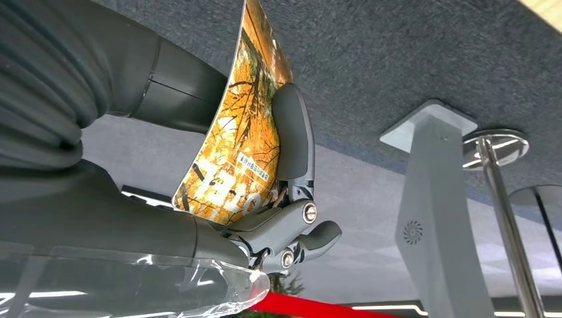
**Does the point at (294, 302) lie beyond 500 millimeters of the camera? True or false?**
True

